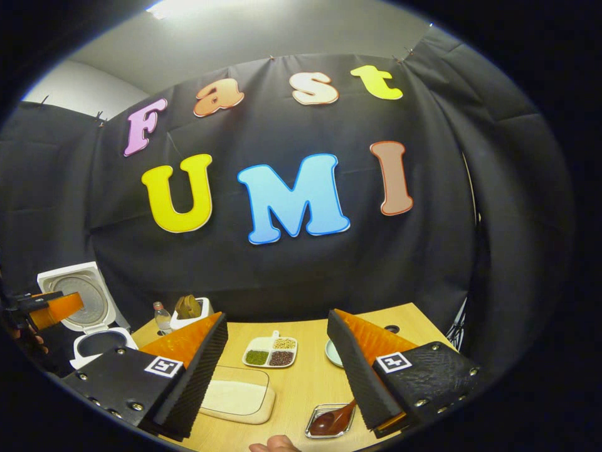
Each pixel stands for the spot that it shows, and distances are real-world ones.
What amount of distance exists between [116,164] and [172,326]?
2.766 feet

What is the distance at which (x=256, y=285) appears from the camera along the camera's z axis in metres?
0.693

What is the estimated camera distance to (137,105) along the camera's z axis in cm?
61.1

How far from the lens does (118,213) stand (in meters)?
0.629

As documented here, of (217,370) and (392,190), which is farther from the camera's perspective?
(392,190)

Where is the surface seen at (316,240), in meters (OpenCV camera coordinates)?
(0.053, 0.055, 0.692)

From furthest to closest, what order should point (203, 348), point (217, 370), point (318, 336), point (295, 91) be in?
point (295, 91) → point (318, 336) → point (217, 370) → point (203, 348)

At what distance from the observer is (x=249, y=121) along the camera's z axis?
0.681 meters

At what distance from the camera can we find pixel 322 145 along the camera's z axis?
27.14 inches

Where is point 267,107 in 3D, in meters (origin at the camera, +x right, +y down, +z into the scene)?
(-0.118, -0.546, 0.682)

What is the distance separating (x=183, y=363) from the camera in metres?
0.062

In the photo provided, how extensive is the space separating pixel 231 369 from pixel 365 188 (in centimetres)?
79.1

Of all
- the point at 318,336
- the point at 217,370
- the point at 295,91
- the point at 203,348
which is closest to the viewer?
the point at 203,348

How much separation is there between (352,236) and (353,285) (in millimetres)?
203

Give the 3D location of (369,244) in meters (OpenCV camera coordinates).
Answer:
(0.245, 0.073, 0.696)

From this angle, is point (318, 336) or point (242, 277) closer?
point (318, 336)

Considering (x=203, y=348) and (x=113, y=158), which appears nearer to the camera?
(x=203, y=348)

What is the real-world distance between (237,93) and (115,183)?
72.5 centimetres

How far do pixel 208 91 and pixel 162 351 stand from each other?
1.052 metres

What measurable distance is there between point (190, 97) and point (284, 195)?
2.383 ft

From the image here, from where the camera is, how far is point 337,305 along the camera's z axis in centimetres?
69.8

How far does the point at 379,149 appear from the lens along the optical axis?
0.687 meters

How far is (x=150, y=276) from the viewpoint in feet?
2.219
